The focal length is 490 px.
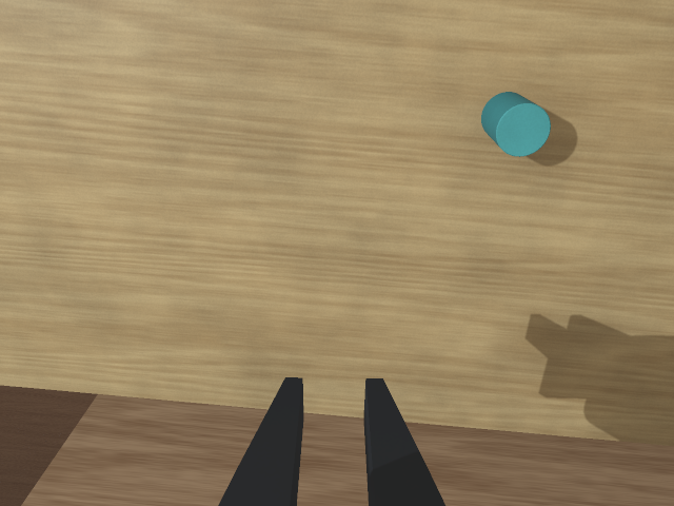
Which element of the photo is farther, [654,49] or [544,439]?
[544,439]

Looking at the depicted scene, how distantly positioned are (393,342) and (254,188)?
12.1cm

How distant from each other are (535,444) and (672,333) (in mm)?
506

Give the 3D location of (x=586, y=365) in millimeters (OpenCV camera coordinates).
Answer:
(148, 67, 294)

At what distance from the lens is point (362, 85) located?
22.9cm

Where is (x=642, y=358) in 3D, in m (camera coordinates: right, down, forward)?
(0.179, 0.062, 0.289)

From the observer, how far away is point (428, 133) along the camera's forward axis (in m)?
0.24

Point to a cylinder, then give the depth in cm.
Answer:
(515, 123), 20.4 cm

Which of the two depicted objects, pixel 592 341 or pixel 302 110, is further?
pixel 592 341

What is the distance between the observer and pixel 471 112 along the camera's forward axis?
23.2cm

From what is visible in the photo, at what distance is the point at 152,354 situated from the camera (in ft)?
1.01

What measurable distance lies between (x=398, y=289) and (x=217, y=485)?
478mm

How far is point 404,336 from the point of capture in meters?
0.29

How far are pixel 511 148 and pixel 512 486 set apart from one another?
1.930ft

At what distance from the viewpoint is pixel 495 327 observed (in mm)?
285

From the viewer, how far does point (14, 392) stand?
1.15 metres

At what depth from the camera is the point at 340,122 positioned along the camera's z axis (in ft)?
0.78

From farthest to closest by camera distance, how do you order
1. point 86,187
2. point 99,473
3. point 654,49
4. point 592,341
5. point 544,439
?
point 544,439 > point 99,473 > point 592,341 > point 86,187 > point 654,49
